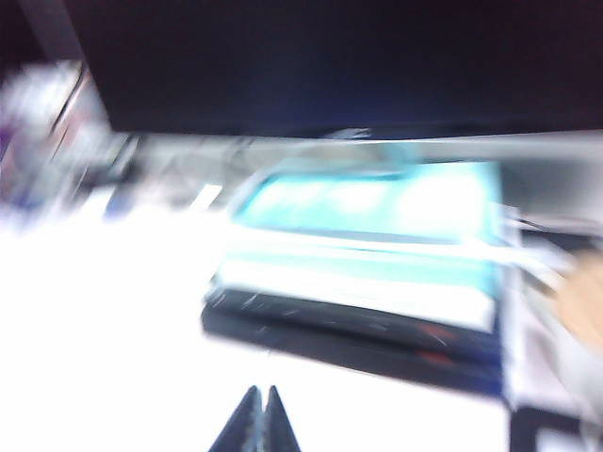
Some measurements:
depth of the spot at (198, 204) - 0.69 metres
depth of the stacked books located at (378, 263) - 0.38 metres
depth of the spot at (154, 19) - 0.37 metres
